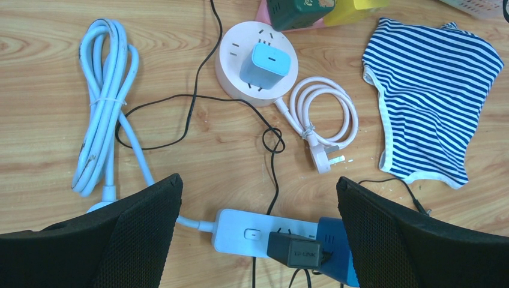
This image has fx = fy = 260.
will need to grip the light blue plug, how wide is it
Use metres. Leave out the unit. -> 0.045
The black plug adapter — how wide is it in reality? Use metres. Leave out the unit. -> 0.028
What does the black plug adapter measure lengthwise? Use metres. Leave out the unit. -> 0.054
Depth estimate for the light blue plug, please. Use metres. Leave out the unit. -> 0.261
Checking: how far is the light blue plug at (266, 65) from the black plug adapter at (294, 250)? Use metres. Leave out the unit. -> 0.179
From the camera, how far is the pink block? Use metres. Leave out the unit. -> 0.325
